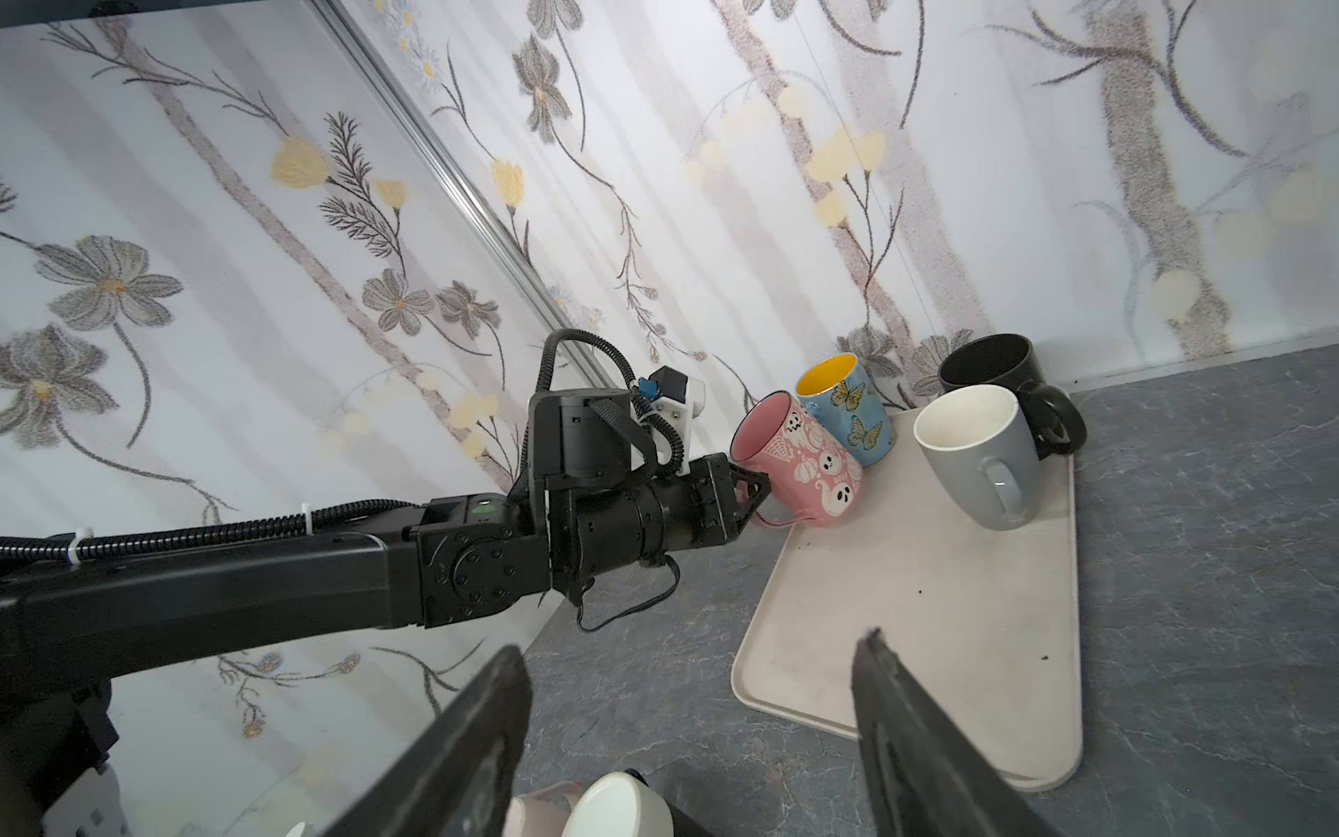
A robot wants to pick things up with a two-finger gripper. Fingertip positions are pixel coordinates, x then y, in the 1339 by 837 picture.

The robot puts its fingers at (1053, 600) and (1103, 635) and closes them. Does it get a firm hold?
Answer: No

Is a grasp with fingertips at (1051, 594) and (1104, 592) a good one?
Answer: No

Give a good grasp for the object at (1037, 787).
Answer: [[1054, 631], [1102, 610]]

